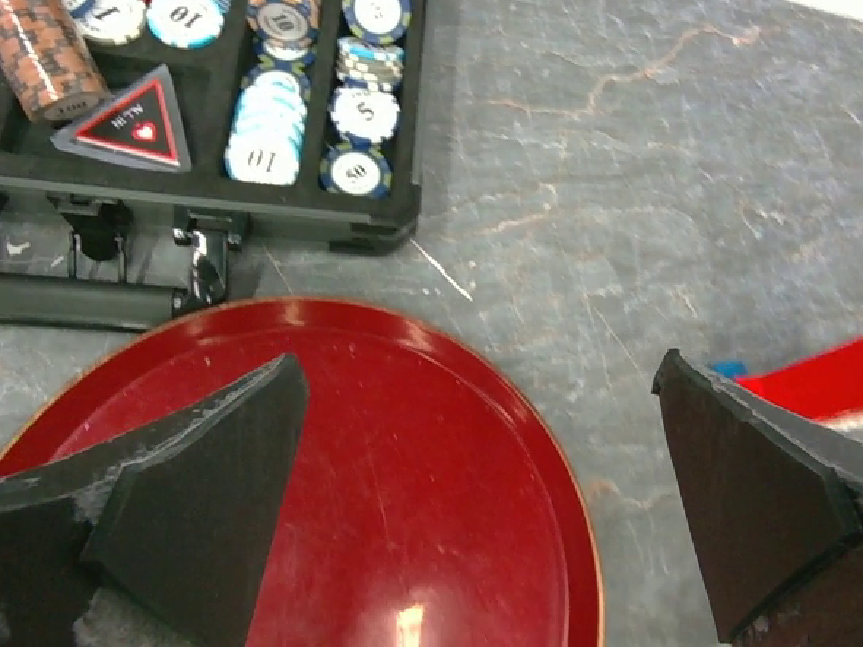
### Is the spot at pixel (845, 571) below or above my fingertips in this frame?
below

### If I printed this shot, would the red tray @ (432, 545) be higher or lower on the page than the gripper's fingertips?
lower

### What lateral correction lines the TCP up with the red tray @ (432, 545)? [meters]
0.027 left

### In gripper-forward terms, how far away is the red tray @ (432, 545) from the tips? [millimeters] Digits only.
27

